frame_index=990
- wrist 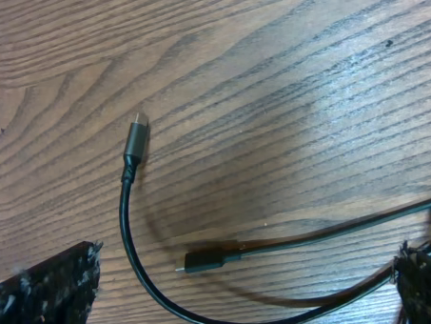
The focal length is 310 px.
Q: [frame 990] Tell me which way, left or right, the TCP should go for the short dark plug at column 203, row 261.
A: Left
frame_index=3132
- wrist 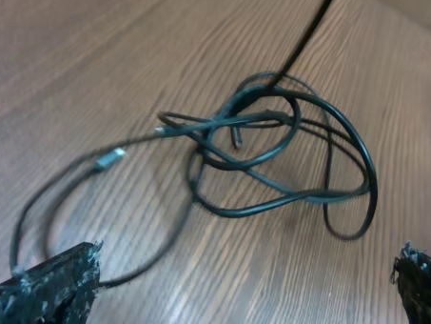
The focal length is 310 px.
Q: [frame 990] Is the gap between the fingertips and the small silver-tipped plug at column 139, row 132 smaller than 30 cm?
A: Yes
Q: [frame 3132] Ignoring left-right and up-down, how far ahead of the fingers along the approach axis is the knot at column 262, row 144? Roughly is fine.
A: About 27 cm
